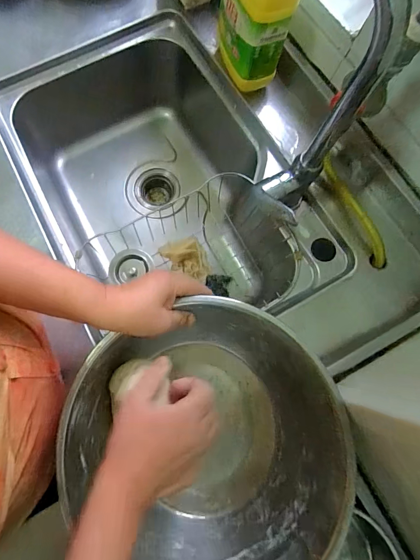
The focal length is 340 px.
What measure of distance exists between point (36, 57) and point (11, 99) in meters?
0.104

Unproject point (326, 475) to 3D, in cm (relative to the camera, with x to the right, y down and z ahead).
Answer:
(12.3, 21.2, 42.8)

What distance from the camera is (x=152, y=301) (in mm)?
366

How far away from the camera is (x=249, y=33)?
0.496 m

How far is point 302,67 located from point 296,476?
2.021 feet

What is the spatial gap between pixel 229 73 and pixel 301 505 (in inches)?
25.49

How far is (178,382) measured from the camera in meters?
0.377

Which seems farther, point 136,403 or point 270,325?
point 270,325

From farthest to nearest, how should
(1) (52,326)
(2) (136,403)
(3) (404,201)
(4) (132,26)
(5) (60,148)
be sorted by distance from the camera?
1. (5) (60,148)
2. (4) (132,26)
3. (3) (404,201)
4. (1) (52,326)
5. (2) (136,403)

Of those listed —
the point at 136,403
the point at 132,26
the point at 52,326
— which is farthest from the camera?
the point at 132,26

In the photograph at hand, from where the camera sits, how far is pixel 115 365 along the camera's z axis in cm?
45.2

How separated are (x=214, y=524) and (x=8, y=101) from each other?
30.06 inches

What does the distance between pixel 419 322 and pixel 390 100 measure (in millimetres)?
299

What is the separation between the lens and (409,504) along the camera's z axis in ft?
1.563

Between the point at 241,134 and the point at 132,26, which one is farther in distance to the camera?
the point at 241,134

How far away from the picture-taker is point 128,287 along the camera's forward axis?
0.365 meters

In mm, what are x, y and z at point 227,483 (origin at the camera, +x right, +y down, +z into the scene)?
(17, 268, 502)

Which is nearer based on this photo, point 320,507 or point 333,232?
point 320,507

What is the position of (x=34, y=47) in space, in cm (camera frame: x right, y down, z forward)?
(-35.7, -47.5, 61.3)

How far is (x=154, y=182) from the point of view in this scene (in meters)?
0.888

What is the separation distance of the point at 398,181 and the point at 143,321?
1.435 ft

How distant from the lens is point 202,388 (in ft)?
1.194

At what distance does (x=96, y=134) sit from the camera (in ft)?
2.715
